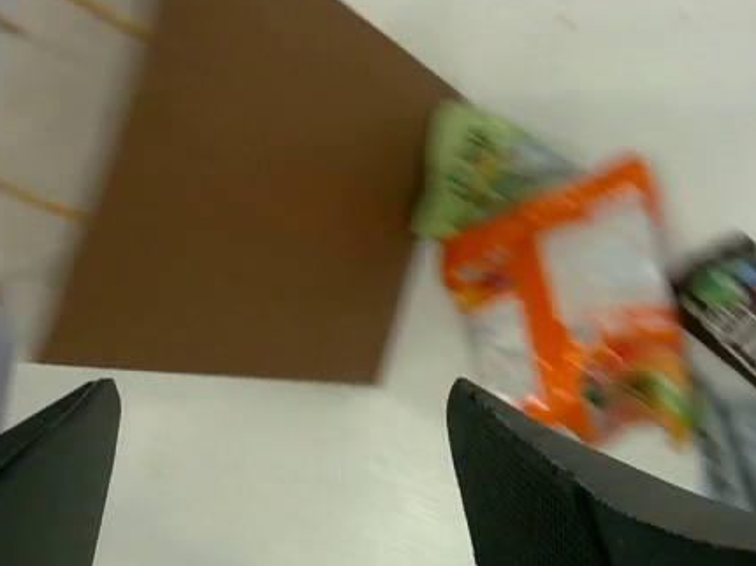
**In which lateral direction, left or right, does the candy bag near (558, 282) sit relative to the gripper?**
right

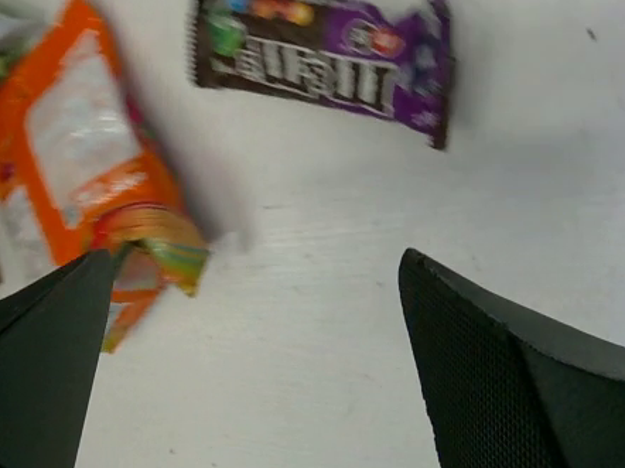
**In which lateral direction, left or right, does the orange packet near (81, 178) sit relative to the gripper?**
left

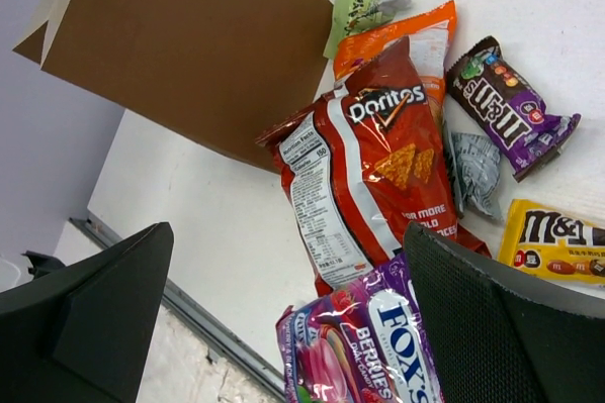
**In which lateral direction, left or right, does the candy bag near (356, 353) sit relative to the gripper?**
right

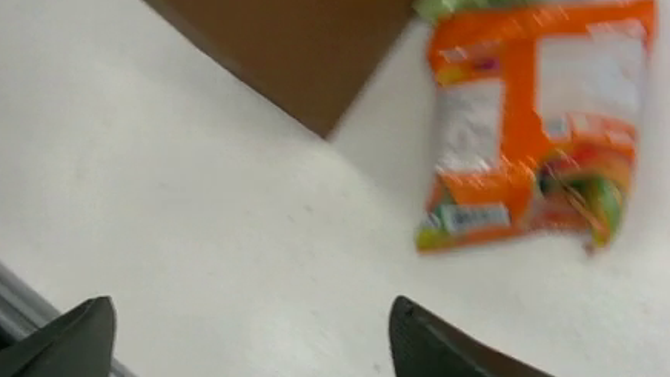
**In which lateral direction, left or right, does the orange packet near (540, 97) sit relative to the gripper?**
right

